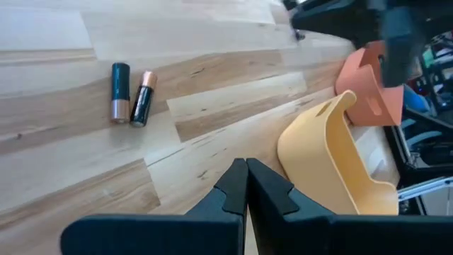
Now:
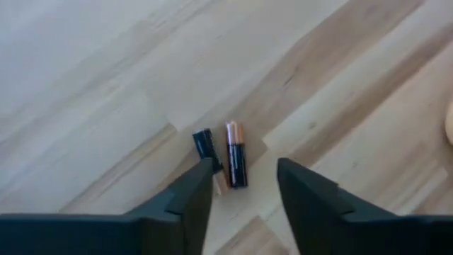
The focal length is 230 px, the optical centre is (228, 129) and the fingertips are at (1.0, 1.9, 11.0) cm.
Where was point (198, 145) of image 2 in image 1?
[115, 72]
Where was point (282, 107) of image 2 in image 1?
[187, 87]
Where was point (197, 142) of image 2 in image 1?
[115, 70]
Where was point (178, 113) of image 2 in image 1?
[104, 46]
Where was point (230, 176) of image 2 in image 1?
[134, 109]
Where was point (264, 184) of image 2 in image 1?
[157, 135]
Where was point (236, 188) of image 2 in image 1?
[134, 123]
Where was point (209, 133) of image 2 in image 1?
[128, 69]
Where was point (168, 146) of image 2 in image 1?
[82, 64]
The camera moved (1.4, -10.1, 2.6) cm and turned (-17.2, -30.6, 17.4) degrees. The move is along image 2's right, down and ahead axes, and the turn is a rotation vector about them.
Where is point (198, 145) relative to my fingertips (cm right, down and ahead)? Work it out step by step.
Match in image 1: (115, 72)
Lens distortion: small
With the camera's turn undone = (115, 72) rotated by (17.2, 30.6, -17.4) degrees = (219, 22)
Shift in y = 22 − 145 = -123 px
Pixels from centre = 22 − 129 = -107 px
Depth = (focal length × move down − pixels from centre × move ahead) ÷ shift = (230 × (-10.1) − (-107) × 2.6) ÷ (-123) = (-2323 − (-278.2)) ÷ (-123) = -2044.8 ÷ (-123) = 16.6 cm
Right of the camera = (x − centre x) × depth ÷ focal length = (198 − 228) × 16.6 ÷ 230 = -2.2 cm
Down from the camera = (y − centre y) × depth ÷ focal length = (145 − 129) × 16.6 ÷ 230 = 1.2 cm
From the fingertips = (right, down, depth) − fingertips = (-2.2, 1.2, 16.6) − (1.0, 1.9, 11.0) = (-3.2, -0.7, 5.6) cm
Would the fingertips close on that exact spot? no
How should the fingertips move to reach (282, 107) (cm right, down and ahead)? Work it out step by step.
Match in image 1: (187, 87)
Lens distortion: small
With the camera's turn undone = (187, 87) rotated by (17.2, 30.6, -17.4) degrees = (290, 2)
Shift in y = 2 − 107 = -105 px
Pixels from centre = 2 − 129 = -127 px
Depth = (focal length × move down − pixels from centre × move ahead) ÷ shift = (230 × (-10.1) − (-127) × 2.6) ÷ (-105) = (-2323 − (-330.2)) ÷ (-105) = -1992.8 ÷ (-105) = 19.0 cm
Right of the camera = (x − centre x) × depth ÷ focal length = (282 − 228) × 19.0 ÷ 230 = 4.5 cm
Down from the camera = (y − centre y) × depth ÷ focal length = (107 − 129) × 19.0 ÷ 230 = -1.8 cm
From the fingertips = (right, down, depth) − fingertips = (4.5, -1.8, 19.0) − (1.0, 1.9, 11.0) = (3.5, -3.7, 8.0) cm
Would the fingertips close on that exact spot? no
